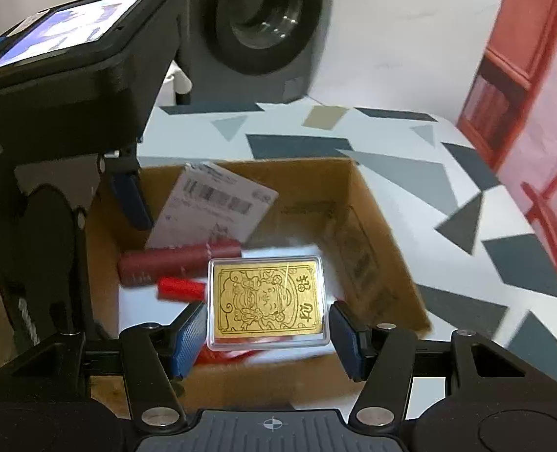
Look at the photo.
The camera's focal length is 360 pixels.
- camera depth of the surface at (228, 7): 39.3 in.
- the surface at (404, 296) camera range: 8.6 in.
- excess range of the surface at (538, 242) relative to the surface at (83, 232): 10.1 in.
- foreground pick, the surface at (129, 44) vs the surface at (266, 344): The surface at (129, 44).
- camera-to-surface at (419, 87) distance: 45.8 in.
